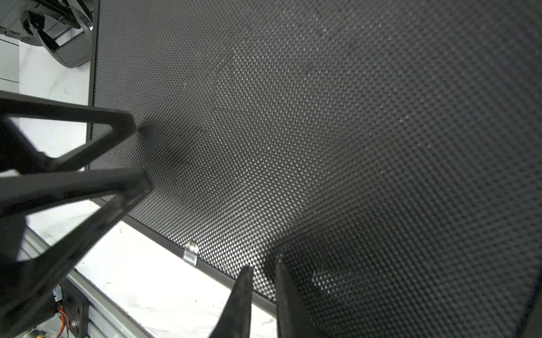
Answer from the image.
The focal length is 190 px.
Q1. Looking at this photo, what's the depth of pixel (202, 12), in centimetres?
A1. Around 11.1 centimetres

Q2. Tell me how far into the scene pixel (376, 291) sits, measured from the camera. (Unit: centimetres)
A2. Around 8.4 centimetres

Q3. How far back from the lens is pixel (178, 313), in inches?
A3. Around 8.5 inches

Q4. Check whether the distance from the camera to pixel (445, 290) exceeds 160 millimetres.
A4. No

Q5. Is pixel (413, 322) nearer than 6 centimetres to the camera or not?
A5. No

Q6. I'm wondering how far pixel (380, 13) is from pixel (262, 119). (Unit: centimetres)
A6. Around 6.3 centimetres

